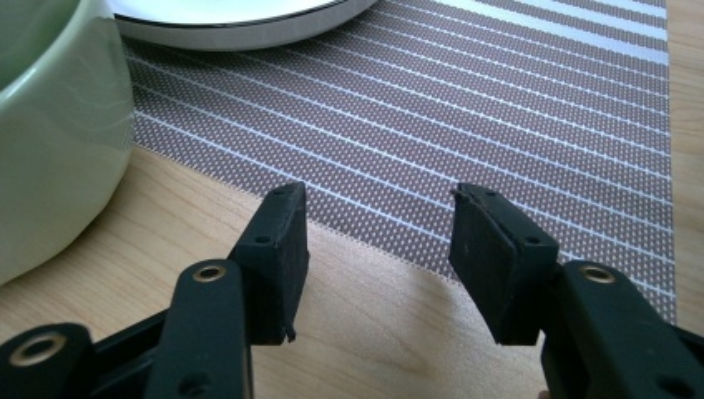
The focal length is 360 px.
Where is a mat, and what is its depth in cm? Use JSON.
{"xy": [465, 107], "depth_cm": 15.7}
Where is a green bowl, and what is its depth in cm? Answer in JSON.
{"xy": [50, 125], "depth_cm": 7.5}
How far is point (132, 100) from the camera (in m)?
0.111
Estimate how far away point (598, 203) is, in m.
0.133
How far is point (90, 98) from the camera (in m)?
0.084
